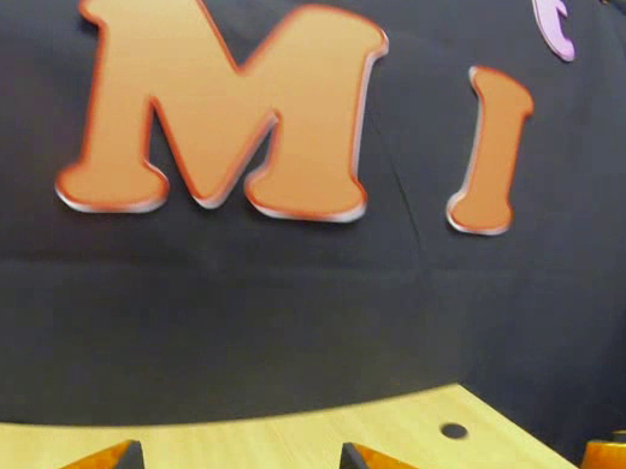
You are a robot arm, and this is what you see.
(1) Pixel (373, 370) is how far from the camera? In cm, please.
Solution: About 57.8 centimetres.
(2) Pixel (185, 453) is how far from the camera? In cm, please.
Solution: About 48.1 centimetres.
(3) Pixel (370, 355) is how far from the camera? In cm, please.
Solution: About 55.9 centimetres.
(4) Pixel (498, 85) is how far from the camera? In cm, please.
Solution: About 48.7 centimetres.
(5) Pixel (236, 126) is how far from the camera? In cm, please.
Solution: About 36.6 centimetres.
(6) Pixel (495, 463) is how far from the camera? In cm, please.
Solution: About 50.2 centimetres.
